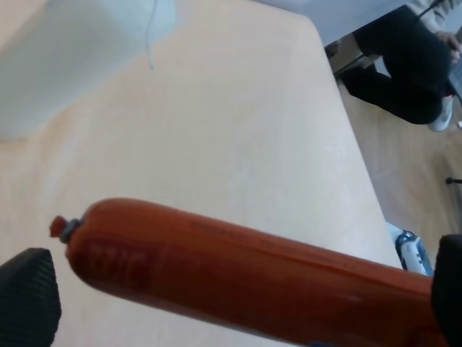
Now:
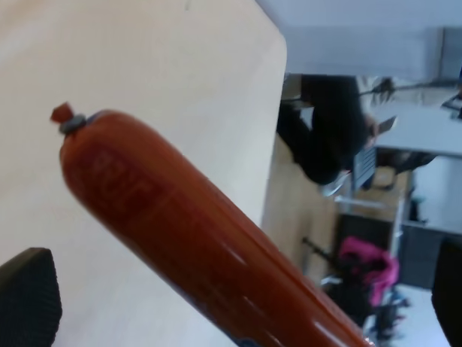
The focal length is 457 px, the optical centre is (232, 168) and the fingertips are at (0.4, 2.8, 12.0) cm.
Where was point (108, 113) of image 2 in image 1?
[92, 207]
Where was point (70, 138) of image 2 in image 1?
[67, 245]
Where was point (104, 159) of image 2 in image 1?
[95, 252]
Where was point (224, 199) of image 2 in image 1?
[236, 231]
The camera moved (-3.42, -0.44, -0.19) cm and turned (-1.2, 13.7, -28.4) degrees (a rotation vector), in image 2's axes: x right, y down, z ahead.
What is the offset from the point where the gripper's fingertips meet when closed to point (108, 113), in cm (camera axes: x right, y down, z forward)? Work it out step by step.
Match in image 1: (92, 207)
Lens distortion: small
Without the rotation = (92, 207) rotated by (1.2, -13.7, 28.4) degrees = (-35, 94)
Shift in x = -35 − 108 = -143 px
Pixels from centre = -35 − 232 = -267 px
Depth = (focal length × move right − pixels from centre × move ahead) / shift = (457 × (-3.42) − (-267) × (-0.19)) / (-143) = (-1562.94 − 50.73) / (-143) = -1613.67 / (-143) = 11.3 cm
Right of the camera = (x − centre x) × depth / focal length = (108 − 232) × 11.3 / 457 = -3.1 cm
Down from the camera = (y − centre y) × depth / focal length = (113 − 168) × 11.3 / 457 = -1.4 cm
From the fingertips = (right, down, depth) − fingertips = (-3.1, -1.4, 11.3) − (0.4, 2.8, 12.0) = (-3.5, -4.2, -0.7) cm
Between the fingers? no
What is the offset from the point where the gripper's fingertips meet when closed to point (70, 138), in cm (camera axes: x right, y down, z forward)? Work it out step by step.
Match in image 1: (67, 245)
Lens distortion: small
Without the rotation = (67, 245) rotated by (1.2, -13.7, 28.4) degrees = (-84, 117)
Shift in x = -84 − 70 = -154 px
Pixels from centre = -84 − 232 = -316 px
Depth = (focal length × move right − pixels from centre × move ahead) / shift = (457 × (-3.42) − (-316) × (-0.19)) / (-154) = (-1562.94 − 60.04) / (-154) = -1622.98 / (-154) = 10.5 cm
Right of the camera = (x − centre x) × depth / focal length = (70 − 232) × 10.5 / 457 = -3.7 cm
Down from the camera = (y − centre y) × depth / focal length = (138 − 168) × 10.5 / 457 = -0.7 cm
From the fingertips = (right, down, depth) − fingertips = (-3.7, -0.7, 10.5) − (0.4, 2.8, 12.0) = (-4.1, -3.5, -1.5) cm
Between the fingers? no
